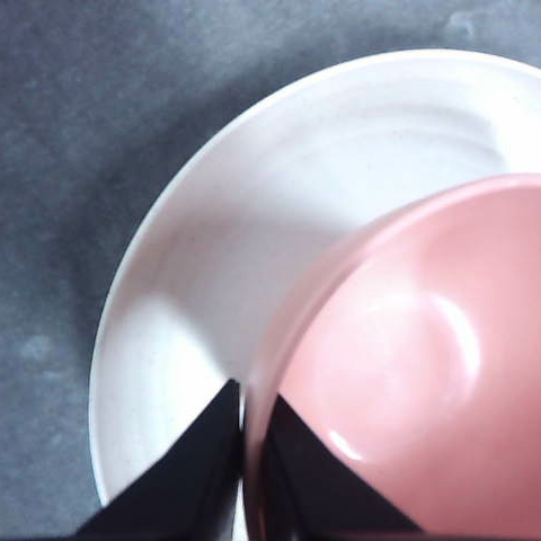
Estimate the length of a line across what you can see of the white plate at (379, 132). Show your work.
Actual size ≈ 15.3 cm
Opposite edges: (92, 361), (537, 70)
Size in the image = sqrt((537 - 92)^2 + (361 - 70)^2) = 532 px
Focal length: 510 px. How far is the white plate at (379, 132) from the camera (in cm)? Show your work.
Distance from the camera = focal length * actual size / size in the image = 510 * 15.3 / 532 = 14.7 cm
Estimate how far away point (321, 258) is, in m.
0.15
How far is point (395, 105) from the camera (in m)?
0.15
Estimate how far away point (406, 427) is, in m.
0.17
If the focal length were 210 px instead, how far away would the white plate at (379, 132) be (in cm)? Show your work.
Distance from the camera = focal length * actual size / size in the image = 210 * 15.3 / 532 = 6.0 cm
